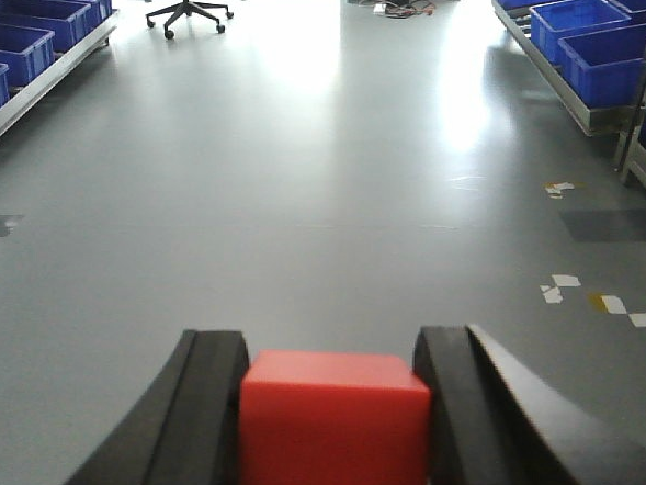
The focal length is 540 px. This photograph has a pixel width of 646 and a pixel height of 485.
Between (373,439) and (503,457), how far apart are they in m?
0.022

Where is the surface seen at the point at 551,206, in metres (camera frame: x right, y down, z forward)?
(0.786, -0.124, 1.864)

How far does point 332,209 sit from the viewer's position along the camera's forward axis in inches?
75.57

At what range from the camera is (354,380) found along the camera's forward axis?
95 mm

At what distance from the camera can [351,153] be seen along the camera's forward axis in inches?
88.27

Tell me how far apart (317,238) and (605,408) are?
0.935 meters

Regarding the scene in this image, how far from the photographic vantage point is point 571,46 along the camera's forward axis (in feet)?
7.041

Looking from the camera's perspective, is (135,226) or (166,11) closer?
(135,226)

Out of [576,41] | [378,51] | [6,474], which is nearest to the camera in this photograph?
[6,474]

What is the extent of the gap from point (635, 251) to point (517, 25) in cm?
165.8

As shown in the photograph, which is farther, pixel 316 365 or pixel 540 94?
pixel 540 94

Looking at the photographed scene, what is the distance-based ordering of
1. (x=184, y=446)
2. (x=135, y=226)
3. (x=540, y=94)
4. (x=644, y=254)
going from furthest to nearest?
(x=540, y=94)
(x=135, y=226)
(x=644, y=254)
(x=184, y=446)

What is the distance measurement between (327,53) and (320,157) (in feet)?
4.287

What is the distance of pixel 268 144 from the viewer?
2339 millimetres

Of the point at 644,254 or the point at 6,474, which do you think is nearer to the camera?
the point at 6,474

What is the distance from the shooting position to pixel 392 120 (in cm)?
248.2

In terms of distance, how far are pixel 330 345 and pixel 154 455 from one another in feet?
4.464

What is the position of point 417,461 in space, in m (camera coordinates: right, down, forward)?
(0.017, 0.038, 0.097)

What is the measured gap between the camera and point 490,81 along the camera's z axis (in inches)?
109.56

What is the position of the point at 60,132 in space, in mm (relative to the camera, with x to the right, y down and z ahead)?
(-1211, -512, 2520)

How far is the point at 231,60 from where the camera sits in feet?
10.579

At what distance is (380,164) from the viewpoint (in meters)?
2.156

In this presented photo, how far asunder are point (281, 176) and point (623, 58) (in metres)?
1.449
